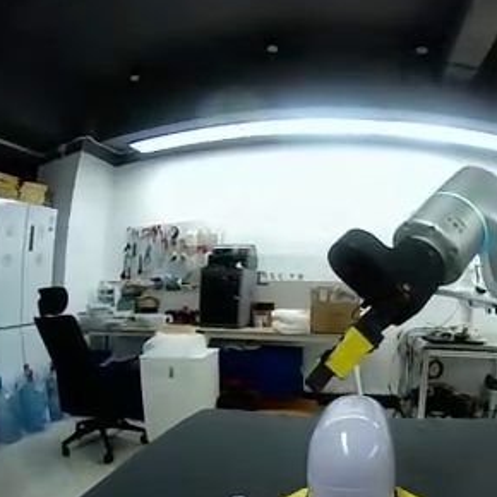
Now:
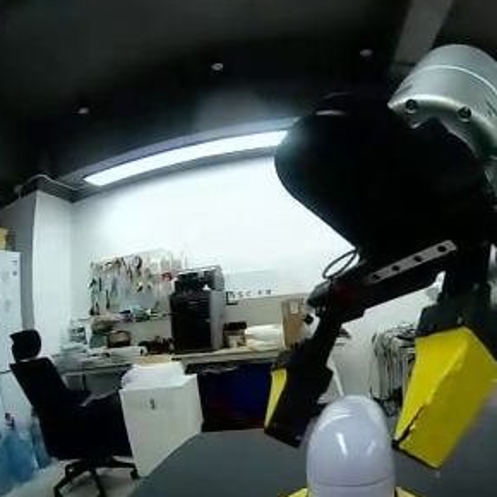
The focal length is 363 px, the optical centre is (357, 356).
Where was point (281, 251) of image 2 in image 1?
[318, 237]
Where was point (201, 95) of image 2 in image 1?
[254, 75]
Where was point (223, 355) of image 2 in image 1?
[247, 333]
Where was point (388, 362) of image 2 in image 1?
[409, 361]
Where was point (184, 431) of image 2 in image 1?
[198, 403]
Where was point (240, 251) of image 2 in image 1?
[278, 231]
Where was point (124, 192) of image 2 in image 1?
[168, 162]
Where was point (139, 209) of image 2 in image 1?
[181, 181]
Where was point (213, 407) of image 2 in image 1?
[231, 383]
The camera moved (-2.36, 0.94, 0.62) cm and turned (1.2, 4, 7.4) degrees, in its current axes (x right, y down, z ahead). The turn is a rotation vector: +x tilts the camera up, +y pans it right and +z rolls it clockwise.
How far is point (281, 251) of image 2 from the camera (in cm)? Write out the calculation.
In image 1: (318, 237)
Lens distortion: too large to triangulate
Depth by eye ≈ 298.2 cm
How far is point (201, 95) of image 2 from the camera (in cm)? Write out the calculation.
In image 1: (254, 75)
Lens distortion: too large to triangulate
Depth by eye ≈ 226.0 cm
